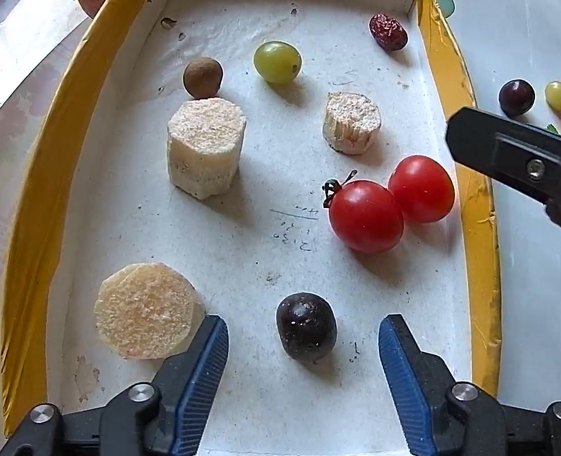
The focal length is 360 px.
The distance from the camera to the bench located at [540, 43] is 0.23 m.
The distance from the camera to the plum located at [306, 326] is 0.13 m.
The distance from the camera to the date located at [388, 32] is 0.19 m.
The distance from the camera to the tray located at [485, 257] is 0.13 m.
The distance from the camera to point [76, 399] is 0.13 m.
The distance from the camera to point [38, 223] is 0.12 m.
